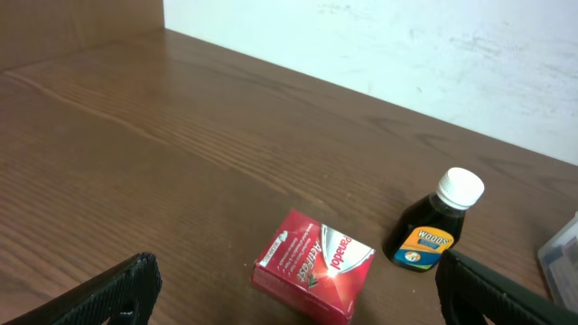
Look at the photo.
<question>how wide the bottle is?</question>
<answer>Around 4.8cm.</answer>
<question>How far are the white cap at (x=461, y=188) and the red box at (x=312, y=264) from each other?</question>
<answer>Around 13.4cm.</answer>
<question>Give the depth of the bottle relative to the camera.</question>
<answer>Around 25.9cm.</answer>
